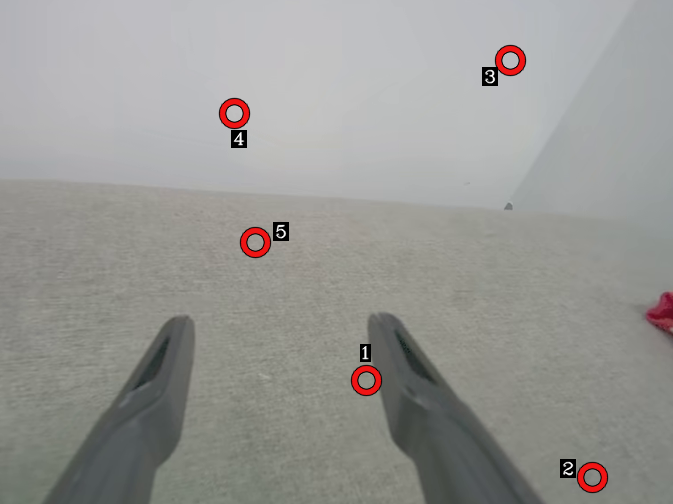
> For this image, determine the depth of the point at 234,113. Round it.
I'd say 45 cm.
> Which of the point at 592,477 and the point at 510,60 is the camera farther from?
It would be the point at 510,60.
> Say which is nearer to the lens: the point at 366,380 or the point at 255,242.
Closer: the point at 366,380
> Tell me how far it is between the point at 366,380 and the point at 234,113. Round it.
approx 34 cm
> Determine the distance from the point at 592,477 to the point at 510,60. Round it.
~50 cm
